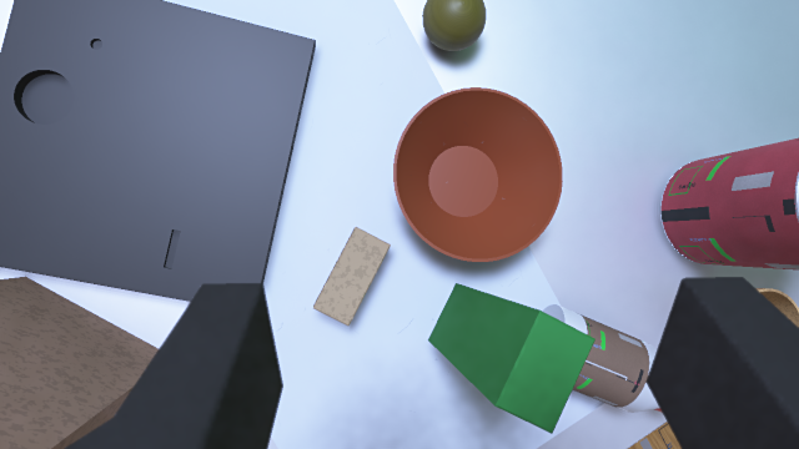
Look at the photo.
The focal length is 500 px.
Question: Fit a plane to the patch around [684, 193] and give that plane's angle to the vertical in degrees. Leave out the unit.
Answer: 0

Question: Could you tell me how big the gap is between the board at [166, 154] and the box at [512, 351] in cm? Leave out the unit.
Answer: 10.9

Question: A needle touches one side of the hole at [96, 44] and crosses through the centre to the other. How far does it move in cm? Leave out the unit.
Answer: 0.7

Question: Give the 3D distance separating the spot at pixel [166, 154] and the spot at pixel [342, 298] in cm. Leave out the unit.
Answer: 13.4

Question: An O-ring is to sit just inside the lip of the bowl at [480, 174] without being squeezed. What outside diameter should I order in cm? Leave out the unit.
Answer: 9.9

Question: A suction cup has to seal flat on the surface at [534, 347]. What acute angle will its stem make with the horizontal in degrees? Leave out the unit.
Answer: 90

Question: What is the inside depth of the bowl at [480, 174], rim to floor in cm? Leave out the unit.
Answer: 3.5

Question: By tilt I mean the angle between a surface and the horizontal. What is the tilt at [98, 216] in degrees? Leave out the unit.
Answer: 0

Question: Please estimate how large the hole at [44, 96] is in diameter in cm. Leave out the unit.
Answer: 3.2

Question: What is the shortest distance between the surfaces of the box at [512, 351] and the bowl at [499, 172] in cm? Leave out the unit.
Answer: 1.5

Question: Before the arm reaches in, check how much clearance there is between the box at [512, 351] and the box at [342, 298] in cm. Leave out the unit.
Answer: 5.1

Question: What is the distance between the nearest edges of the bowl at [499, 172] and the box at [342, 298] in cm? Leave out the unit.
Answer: 2.2

